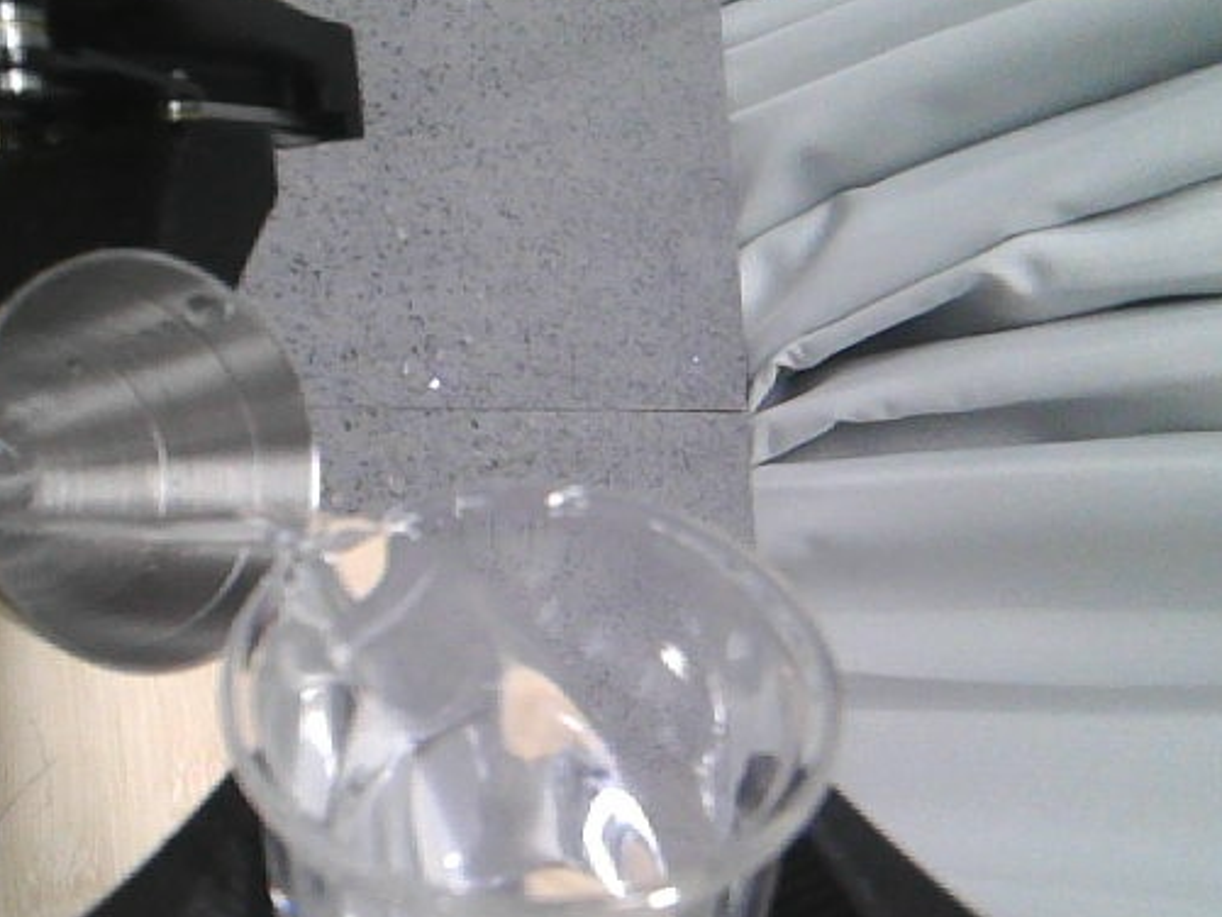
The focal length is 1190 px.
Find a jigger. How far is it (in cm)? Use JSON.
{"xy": [120, 457], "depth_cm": 13.6}
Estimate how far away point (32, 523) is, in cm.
12.5
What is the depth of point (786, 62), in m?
0.573
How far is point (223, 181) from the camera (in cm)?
14.9
